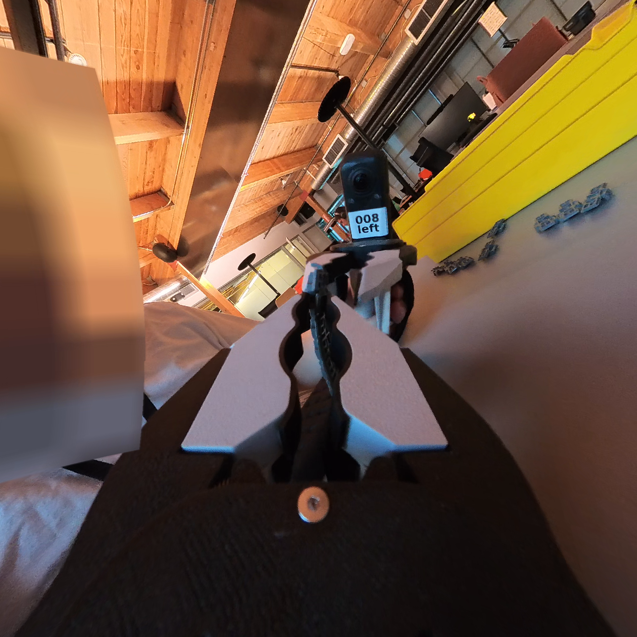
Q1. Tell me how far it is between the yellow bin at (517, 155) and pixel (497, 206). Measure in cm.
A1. It's about 5.9 cm.

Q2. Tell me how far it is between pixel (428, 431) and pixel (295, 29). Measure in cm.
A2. It's about 401.4 cm.

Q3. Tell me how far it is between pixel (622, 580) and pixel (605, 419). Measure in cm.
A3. It's about 5.5 cm.

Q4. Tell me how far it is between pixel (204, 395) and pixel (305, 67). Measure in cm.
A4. It's about 543.3 cm.

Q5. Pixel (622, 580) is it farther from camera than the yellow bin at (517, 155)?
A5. No

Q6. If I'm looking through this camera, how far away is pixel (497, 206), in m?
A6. Roughly 0.354 m.

